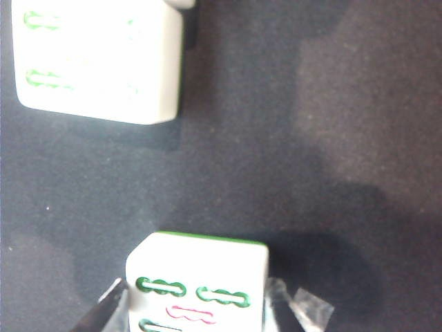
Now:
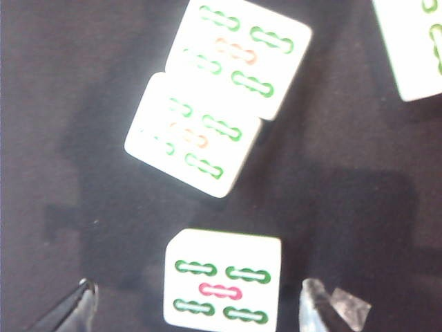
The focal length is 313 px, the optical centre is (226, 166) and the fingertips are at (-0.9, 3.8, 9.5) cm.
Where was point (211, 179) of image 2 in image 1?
[131, 105]
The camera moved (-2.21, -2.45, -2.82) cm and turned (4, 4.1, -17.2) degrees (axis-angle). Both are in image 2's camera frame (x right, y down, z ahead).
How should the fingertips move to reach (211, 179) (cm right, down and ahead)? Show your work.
In image 1: (131, 105)
Lens distortion: small
Corrected for the turn = (131, 105) rotated by (-4, -4.1, 17.2) degrees = (127, 97)
Shift in x = 127 - 211 = -84 px
Pixels from centre = 127 - 226 = -99 px
Depth = (focal length · move right - pixels from centre · move ahead) / shift = (313 · (-2.21) - (-99) · (-2.82)) / (-84) = (-691.73 - 279.18) / (-84) = -970.91 / (-84) = 11.6 cm
Right of the camera = (x - centre x) · depth / focal length = (211 - 226) · 11.6 / 313 = -0.6 cm
Down from the camera = (y - centre y) · depth / focal length = (179 - 166) · 11.6 / 313 = 0.5 cm
From the fingertips = (right, down, depth) - fingertips = (-0.6, 0.5, 11.6) - (-0.9, 3.8, 9.5) = (0.3, -3.3, 2.1) cm
Between the fingers? no
